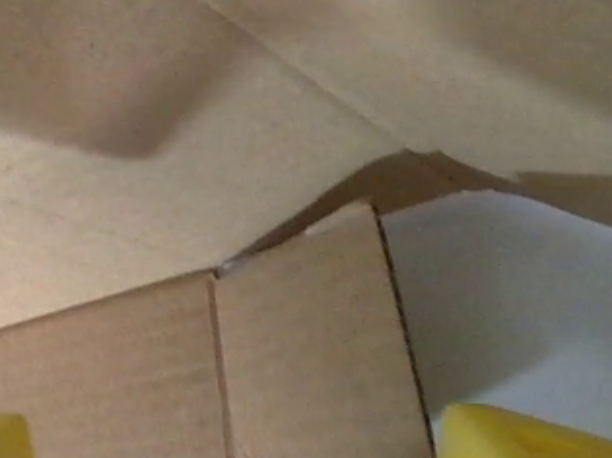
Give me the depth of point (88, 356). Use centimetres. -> The depth is 16.5 cm.
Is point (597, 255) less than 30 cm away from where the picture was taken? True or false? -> True.
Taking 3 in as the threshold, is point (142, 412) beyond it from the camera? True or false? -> True.
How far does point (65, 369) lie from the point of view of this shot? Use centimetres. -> About 16.8 cm from the camera.
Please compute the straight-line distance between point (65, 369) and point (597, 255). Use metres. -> Roughly 0.111 m.
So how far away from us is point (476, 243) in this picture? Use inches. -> Maybe 5.0 in.
